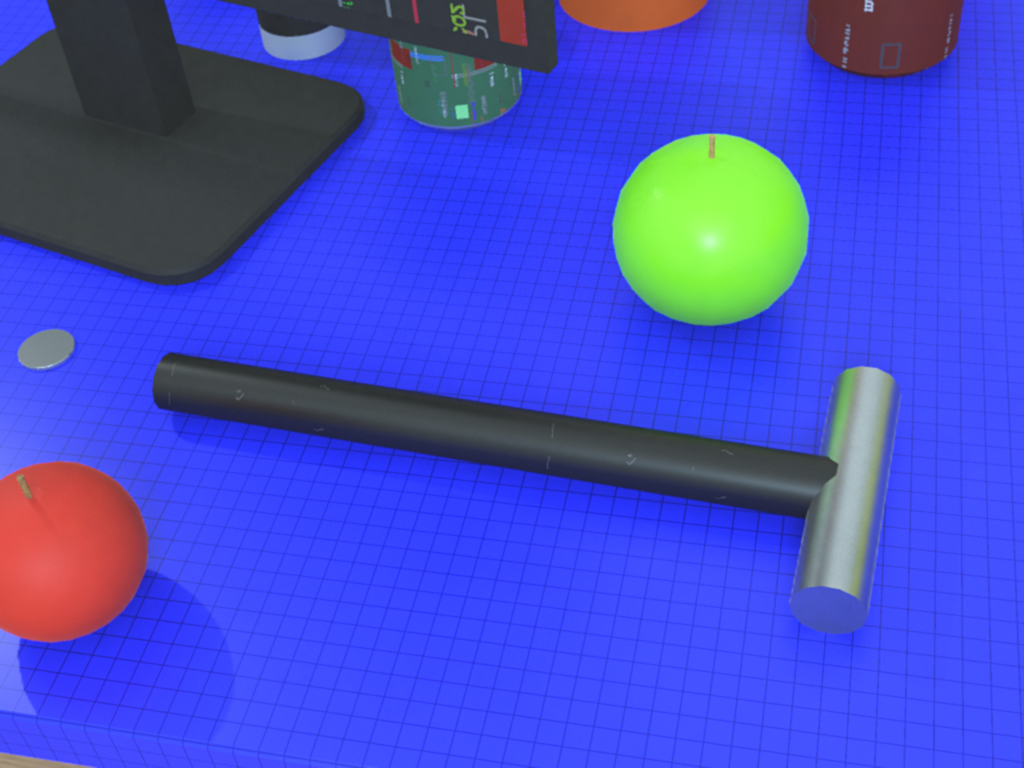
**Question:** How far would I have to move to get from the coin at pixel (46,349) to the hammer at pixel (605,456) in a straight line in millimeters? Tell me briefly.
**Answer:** About 268 mm, straight-line.

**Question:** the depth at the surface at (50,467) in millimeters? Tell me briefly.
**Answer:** I'd say 516 mm.

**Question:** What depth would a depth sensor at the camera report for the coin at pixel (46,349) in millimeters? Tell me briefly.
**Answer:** Close to 646 mm.

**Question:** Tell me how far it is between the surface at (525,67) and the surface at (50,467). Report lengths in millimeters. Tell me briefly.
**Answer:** 243 mm or so.

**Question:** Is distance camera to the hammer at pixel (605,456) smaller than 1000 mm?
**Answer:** Yes

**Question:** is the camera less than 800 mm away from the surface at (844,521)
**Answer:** Yes

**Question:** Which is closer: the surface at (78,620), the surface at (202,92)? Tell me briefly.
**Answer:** Should be the surface at (78,620).

